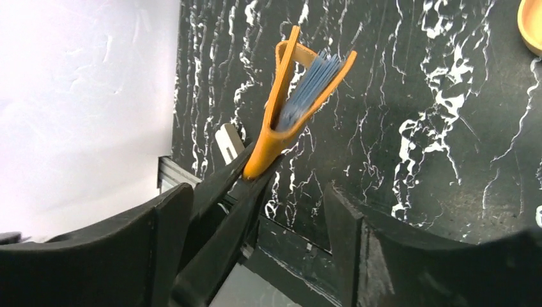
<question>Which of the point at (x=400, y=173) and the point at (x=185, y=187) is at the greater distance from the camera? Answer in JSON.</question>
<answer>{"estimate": "point at (x=400, y=173)"}</answer>
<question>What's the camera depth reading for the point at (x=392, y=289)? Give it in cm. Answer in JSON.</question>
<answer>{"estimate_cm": 7.2}</answer>
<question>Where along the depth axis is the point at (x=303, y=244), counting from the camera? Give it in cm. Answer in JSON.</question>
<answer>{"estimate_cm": 45.9}</answer>
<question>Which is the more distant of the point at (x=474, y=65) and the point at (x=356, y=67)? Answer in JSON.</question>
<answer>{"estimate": "point at (x=356, y=67)"}</answer>
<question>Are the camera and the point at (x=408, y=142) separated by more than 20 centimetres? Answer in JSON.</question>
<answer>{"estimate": true}</answer>
